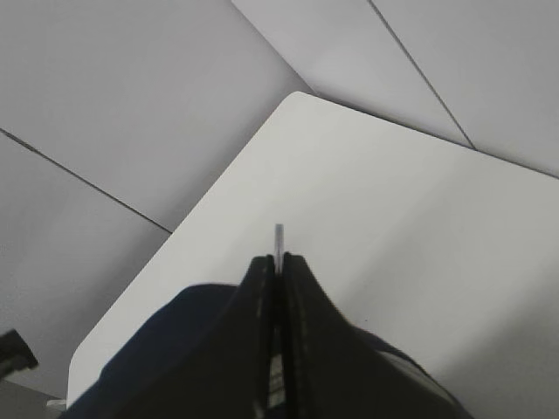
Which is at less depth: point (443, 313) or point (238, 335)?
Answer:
Point (238, 335).
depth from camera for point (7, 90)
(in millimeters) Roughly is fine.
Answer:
658 mm.
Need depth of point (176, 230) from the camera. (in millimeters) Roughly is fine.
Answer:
796 mm.
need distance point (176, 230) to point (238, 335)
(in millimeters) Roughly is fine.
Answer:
743 mm.
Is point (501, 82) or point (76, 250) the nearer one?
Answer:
Point (501, 82).
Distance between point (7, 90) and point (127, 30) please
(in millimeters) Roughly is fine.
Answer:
202 mm.
